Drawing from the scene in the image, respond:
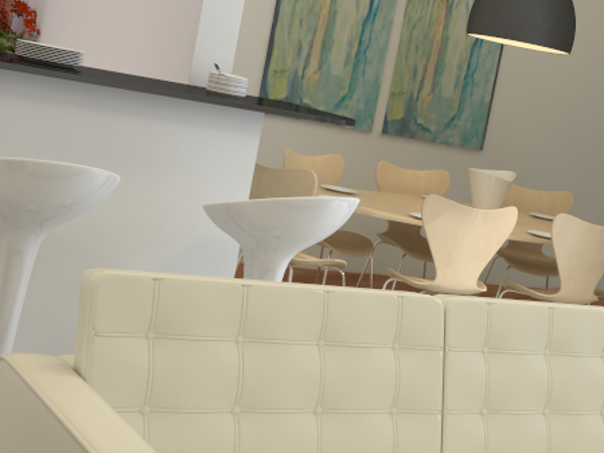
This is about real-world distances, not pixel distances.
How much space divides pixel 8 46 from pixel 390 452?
421cm

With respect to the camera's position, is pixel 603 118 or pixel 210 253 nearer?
pixel 210 253

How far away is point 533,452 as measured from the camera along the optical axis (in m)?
2.67

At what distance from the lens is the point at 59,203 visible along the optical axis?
3.07m

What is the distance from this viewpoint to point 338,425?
7.98 feet

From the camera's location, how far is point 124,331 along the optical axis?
224 cm

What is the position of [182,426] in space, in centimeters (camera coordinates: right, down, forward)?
(-22, 37, 227)

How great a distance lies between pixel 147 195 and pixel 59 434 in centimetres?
184

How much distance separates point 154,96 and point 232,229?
1.75 ft

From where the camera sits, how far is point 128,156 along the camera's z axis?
3688mm

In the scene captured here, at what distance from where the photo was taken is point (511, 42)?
6.73 m

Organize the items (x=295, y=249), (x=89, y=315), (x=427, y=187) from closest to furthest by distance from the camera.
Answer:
(x=89, y=315) < (x=295, y=249) < (x=427, y=187)

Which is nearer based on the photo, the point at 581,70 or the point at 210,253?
the point at 210,253

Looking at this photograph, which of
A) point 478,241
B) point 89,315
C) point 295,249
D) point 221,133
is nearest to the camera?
point 89,315

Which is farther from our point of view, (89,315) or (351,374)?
(351,374)

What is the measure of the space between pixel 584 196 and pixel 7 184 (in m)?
6.29

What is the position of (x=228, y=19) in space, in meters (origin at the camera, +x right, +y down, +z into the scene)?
(-0.27, -0.76, 4.41)

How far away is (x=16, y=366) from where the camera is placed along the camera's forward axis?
86.4 inches

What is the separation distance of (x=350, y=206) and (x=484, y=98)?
15.6 feet

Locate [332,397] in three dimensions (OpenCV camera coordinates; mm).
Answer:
(64, 345, 2432)

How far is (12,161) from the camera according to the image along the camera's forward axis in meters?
2.96

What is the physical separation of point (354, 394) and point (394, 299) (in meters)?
0.22

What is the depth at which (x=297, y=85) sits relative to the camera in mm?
7355
